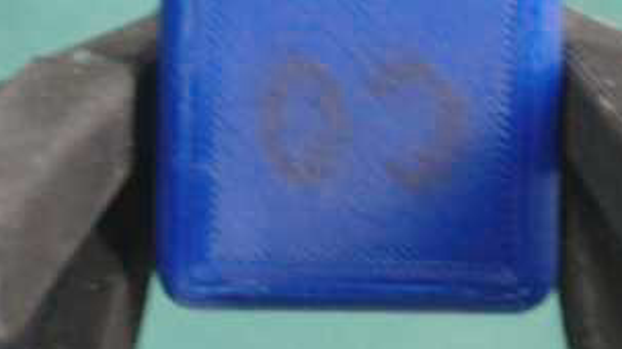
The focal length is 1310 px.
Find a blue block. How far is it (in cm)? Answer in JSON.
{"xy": [364, 74], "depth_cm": 12.7}
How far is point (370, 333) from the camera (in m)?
0.264
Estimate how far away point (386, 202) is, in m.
0.126
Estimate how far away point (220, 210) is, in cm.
12.6
